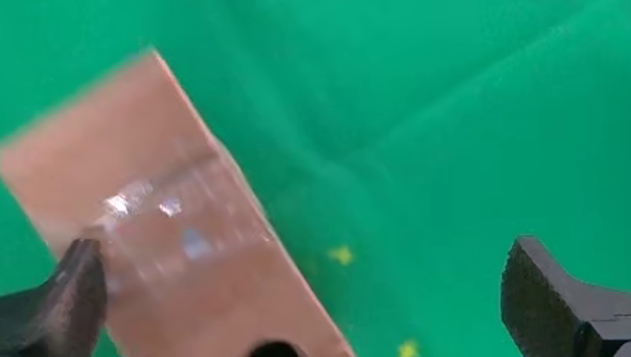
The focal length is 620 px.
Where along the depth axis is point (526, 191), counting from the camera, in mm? Maybe 411 millimetres.
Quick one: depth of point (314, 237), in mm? Looks like 381 millimetres.
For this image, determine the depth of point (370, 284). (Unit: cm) Roughly 39 centimetres from the viewpoint.
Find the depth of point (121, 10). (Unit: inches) About 15 inches from the camera.
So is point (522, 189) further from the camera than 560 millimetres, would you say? No
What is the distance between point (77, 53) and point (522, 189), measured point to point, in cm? roughly 29 centimetres
